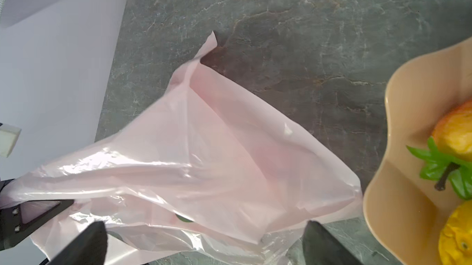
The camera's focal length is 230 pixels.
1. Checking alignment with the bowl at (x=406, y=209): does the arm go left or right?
right
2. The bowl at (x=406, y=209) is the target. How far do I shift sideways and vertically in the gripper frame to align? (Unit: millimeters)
151 right and 56 down
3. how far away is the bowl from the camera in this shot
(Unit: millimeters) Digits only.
172
